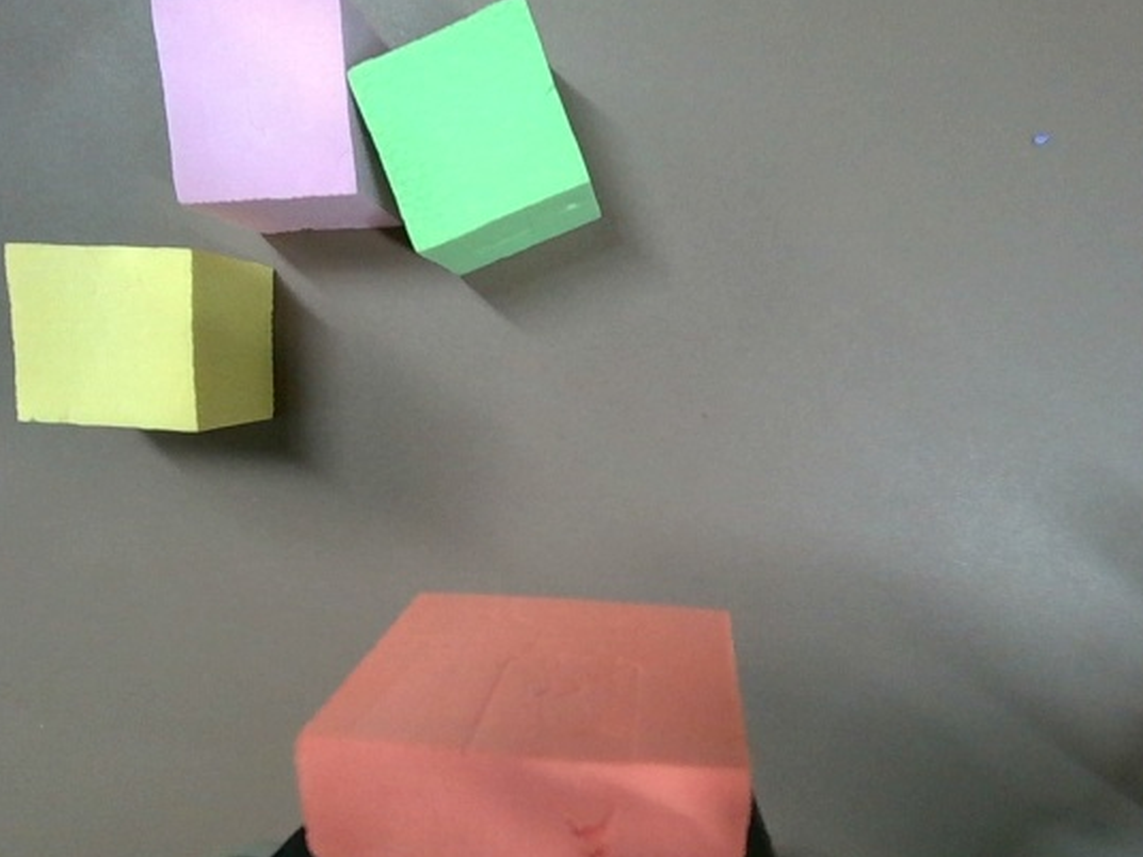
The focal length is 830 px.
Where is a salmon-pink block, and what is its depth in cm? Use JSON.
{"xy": [525, 774], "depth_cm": 10.9}
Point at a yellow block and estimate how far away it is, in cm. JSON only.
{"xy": [133, 337], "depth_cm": 27.3}
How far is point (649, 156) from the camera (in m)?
0.313
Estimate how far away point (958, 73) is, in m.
0.304
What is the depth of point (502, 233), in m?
0.284
